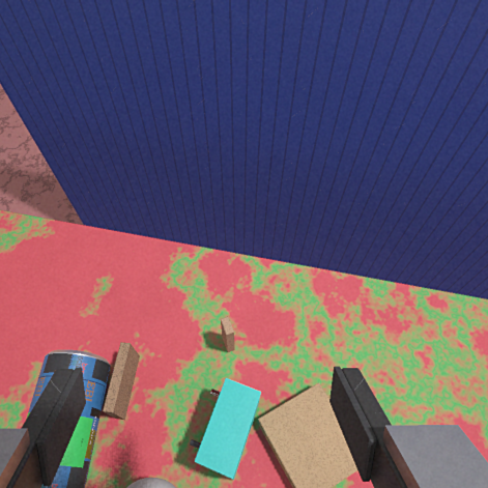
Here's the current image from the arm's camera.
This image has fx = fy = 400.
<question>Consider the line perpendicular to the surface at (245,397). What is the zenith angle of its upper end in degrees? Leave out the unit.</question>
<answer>0</answer>
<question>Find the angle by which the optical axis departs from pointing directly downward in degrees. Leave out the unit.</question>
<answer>32</answer>
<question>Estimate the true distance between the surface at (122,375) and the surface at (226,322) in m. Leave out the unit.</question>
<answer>0.114</answer>
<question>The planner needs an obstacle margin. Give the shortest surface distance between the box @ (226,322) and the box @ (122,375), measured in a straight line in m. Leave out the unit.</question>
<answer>0.094</answer>
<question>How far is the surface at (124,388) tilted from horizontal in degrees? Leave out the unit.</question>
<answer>90</answer>
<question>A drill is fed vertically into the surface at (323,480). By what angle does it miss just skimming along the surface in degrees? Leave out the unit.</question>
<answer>90</answer>
